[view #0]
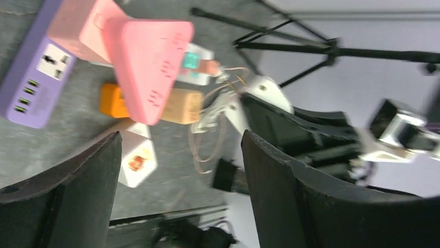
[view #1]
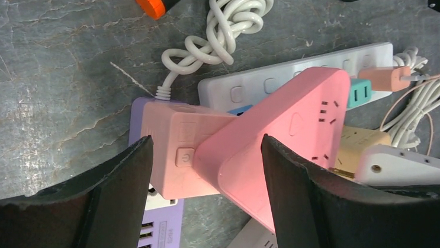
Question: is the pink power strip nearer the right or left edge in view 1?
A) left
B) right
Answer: B

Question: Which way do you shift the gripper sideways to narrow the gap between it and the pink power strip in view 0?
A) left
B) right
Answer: A

